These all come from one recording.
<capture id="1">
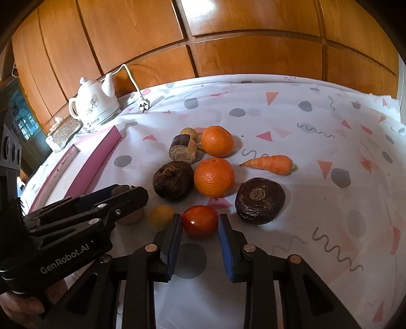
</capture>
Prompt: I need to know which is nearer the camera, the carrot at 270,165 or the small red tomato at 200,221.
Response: The small red tomato.

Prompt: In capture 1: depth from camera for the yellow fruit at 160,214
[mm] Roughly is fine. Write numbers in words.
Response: One hundred twenty-eight millimetres.

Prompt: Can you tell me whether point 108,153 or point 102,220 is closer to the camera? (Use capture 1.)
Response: Point 102,220.

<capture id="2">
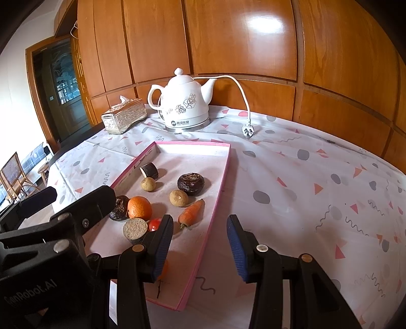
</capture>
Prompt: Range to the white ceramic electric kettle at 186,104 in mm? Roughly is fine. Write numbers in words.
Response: Four hundred one millimetres.

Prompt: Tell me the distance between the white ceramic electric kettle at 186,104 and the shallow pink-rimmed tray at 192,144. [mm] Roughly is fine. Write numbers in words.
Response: One hundred forty-eight millimetres.

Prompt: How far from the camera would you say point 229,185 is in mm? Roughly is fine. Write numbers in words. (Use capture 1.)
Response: One hundred thirty-three millimetres.

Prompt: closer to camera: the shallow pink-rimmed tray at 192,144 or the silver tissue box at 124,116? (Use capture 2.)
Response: The shallow pink-rimmed tray.

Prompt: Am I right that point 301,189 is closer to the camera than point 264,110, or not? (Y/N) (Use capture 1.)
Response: Y.

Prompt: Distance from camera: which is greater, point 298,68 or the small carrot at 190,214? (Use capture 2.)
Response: Point 298,68.

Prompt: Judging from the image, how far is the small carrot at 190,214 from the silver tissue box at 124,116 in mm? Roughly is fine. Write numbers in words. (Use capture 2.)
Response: Five hundred nine millimetres.

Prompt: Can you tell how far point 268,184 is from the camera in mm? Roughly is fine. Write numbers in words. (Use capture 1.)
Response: One hundred twenty-one millimetres.

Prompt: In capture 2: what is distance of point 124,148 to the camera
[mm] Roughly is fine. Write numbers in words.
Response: Four hundred twenty-four millimetres.

